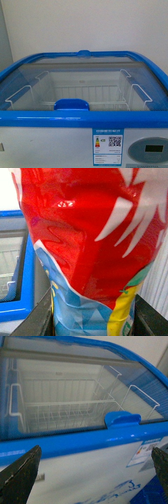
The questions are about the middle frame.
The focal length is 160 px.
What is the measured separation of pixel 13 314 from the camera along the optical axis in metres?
0.280

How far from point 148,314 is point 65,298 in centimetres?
4.1

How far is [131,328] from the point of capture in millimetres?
73

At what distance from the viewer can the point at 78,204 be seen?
0.160 feet

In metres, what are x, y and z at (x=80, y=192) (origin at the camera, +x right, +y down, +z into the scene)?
(-0.001, -0.019, 0.048)

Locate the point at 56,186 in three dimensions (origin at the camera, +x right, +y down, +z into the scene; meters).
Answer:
(-0.009, -0.021, 0.048)

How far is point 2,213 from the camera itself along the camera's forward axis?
0.757 metres

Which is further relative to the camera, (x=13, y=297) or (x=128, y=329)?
(x=13, y=297)

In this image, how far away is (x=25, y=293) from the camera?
1.026 ft

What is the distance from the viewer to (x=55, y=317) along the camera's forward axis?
72 millimetres

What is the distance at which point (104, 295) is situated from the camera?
6.1 centimetres

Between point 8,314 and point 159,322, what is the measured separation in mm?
284

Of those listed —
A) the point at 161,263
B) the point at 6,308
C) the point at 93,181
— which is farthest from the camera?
the point at 161,263

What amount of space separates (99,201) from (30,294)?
307 millimetres

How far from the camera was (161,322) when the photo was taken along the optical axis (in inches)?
2.74

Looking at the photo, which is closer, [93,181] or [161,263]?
[93,181]

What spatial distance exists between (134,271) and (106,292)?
0.014 meters

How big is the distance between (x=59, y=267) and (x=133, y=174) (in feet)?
0.133

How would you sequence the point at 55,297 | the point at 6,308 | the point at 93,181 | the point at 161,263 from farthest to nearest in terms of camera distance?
the point at 161,263
the point at 6,308
the point at 55,297
the point at 93,181

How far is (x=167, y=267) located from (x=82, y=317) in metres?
0.595

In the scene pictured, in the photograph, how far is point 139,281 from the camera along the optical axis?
65mm

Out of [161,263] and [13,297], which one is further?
[161,263]

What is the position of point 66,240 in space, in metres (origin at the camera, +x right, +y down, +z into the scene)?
(-0.006, -0.004, 0.056)
